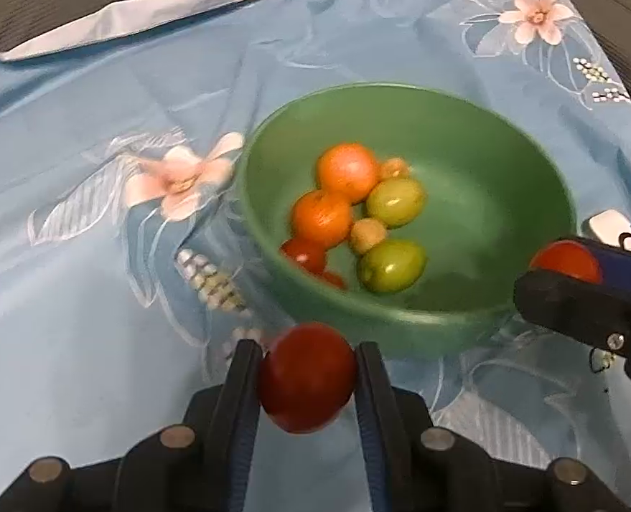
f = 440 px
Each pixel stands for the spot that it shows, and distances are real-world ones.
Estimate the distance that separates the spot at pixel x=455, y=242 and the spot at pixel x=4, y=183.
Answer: Straight line: 40.1 cm.
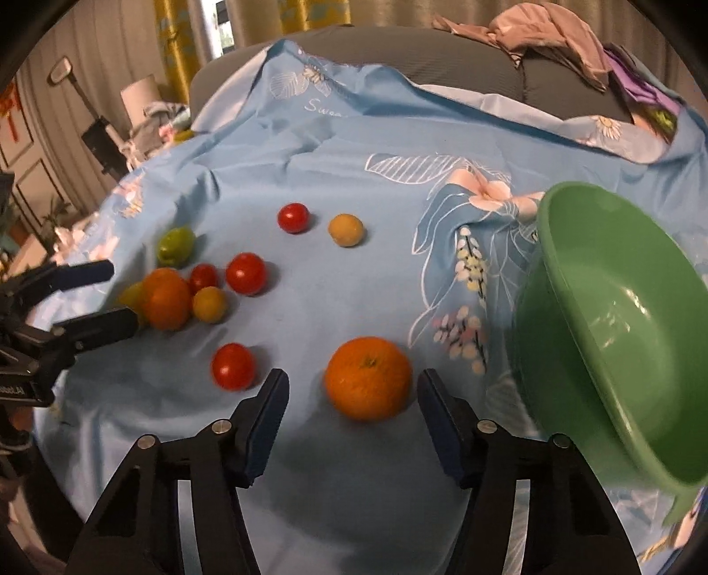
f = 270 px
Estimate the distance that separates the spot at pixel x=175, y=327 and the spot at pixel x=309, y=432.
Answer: Straight line: 12.2 cm.
